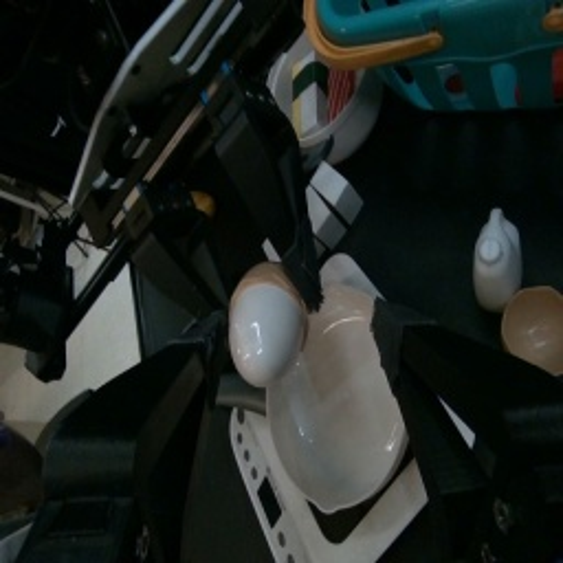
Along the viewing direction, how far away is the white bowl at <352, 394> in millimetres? 243 millimetres
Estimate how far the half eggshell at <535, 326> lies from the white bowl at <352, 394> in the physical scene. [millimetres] 120 millimetres
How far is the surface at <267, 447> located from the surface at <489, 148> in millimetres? 254 millimetres
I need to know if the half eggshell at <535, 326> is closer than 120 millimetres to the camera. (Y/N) N
